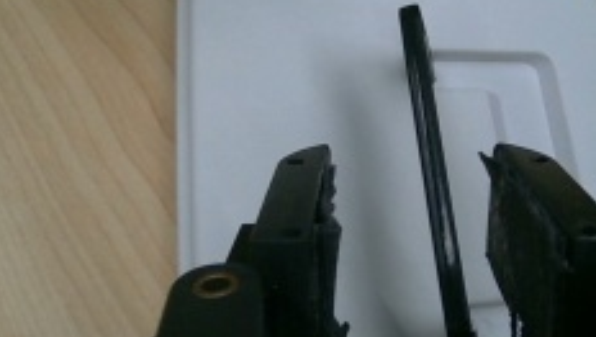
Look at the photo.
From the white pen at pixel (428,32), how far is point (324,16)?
I don't see the white pen anywhere in the frame.
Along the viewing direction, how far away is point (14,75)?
approximately 21.5 centimeters
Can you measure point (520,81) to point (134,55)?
approximately 15.5 centimeters
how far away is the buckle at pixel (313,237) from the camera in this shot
I can't answer that: there isn't a buckle in the photo.
